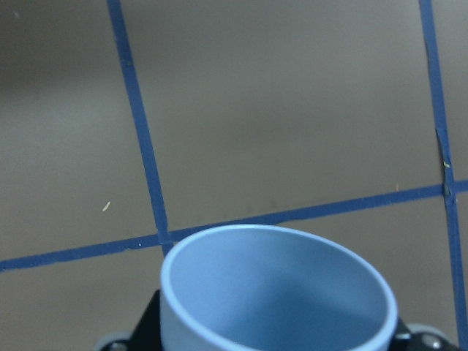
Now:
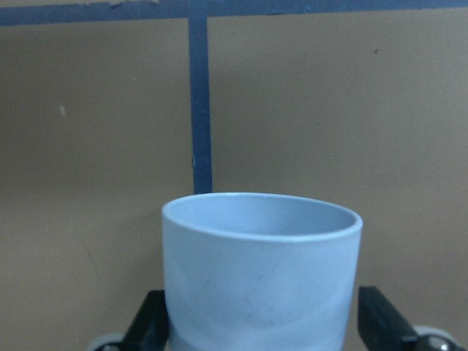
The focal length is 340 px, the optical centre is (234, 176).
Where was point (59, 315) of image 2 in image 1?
[44, 161]
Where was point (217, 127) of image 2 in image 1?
[129, 12]
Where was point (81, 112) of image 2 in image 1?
[32, 15]
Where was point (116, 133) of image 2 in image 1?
[60, 27]
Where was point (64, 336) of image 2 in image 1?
[50, 174]
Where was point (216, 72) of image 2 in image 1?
out of view
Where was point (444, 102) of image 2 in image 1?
out of view
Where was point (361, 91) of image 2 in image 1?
out of view
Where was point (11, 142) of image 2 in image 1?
out of view
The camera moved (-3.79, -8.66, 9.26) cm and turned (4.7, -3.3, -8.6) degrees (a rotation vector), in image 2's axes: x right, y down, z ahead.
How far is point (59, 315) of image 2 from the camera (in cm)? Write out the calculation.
Match in image 1: (44, 161)
Lens distortion: small
With the camera's turn undone = (44, 161) rotated by (-4.7, 3.3, 8.6) degrees = (72, 163)
Shift in y = 163 − 315 = -152 px
Pixels from centre = 163 − 176 = -13 px
Depth = (focal length × move down − pixels from centre × move ahead) / shift = (340 × (-8.66) − (-13) × 9.26) / (-152) = (-2944.4 − (-120.38)) / (-152) = -2824.02 / (-152) = 18.6 cm
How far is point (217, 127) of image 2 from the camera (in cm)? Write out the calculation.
Match in image 1: (129, 12)
Lens distortion: small
With the camera's turn undone = (129, 12) rotated by (-4.7, 3.3, 8.6) degrees = (176, 35)
Shift in y = 35 − 127 = -92 px
Pixels from centre = 35 − 176 = -141 px
Depth = (focal length × move down − pixels from centre × move ahead) / shift = (340 × (-8.66) − (-141) × 9.26) / (-92) = (-2944.4 − (-1305.66)) / (-92) = -1638.74 / (-92) = 17.8 cm
